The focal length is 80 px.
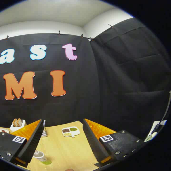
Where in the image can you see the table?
[61, 152]

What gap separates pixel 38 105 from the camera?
25.11 inches

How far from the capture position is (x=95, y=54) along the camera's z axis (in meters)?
1.057

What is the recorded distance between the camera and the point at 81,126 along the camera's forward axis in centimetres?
72.7

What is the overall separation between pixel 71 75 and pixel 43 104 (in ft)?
1.509

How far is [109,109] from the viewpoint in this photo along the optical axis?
35.59 inches

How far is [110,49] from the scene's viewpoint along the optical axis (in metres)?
0.859

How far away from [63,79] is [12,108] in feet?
2.149

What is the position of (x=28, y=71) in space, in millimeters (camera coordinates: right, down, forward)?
(-552, -170, 606)

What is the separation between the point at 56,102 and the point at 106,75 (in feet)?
2.262

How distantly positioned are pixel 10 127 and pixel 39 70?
669 mm

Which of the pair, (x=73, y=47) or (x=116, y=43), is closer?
(x=116, y=43)

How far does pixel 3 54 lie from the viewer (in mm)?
436

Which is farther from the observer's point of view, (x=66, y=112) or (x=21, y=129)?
(x=66, y=112)

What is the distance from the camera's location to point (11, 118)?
17.95 inches

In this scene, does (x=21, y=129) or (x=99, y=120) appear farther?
(x=99, y=120)

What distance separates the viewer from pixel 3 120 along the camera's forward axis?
1.297 ft

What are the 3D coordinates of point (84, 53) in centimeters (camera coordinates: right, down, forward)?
(1.1, -50.3, 100.2)
